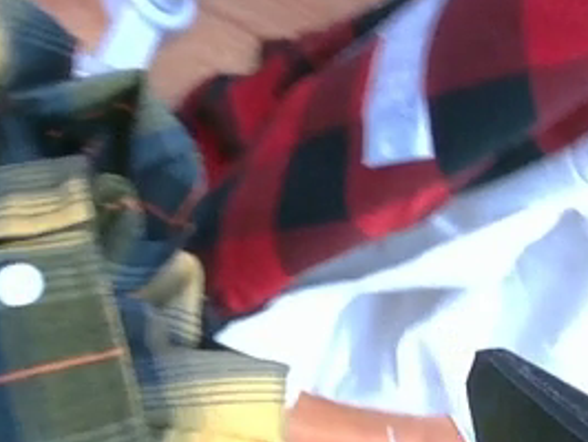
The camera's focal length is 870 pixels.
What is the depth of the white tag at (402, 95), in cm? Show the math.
Real span ~ 6.2 cm
Edges: (395, 165), (414, 0)
Span in the image = sqrt((414 - 395)**2 + (165 - 0)**2) = 166 px
Depth = focal length * real span / span in the image = 870 * 6.2 / 166 = 32.5 cm
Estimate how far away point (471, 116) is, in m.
0.288
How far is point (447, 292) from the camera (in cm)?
47.4
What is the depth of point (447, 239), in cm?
39.6
